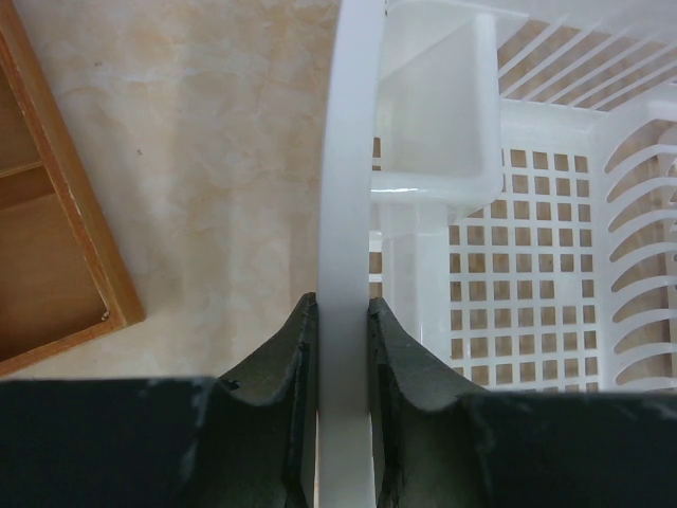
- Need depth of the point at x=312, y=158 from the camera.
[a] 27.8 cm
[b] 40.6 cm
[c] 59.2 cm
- [a] 27.8 cm
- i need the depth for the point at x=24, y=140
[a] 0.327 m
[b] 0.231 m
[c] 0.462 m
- [b] 0.231 m
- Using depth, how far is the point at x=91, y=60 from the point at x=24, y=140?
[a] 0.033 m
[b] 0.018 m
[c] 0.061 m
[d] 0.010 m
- [c] 0.061 m
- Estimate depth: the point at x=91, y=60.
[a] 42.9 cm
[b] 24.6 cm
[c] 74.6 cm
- [b] 24.6 cm
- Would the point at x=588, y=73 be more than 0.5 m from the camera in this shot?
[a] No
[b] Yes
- [a] No
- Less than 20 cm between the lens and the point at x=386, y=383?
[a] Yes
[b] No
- [a] Yes
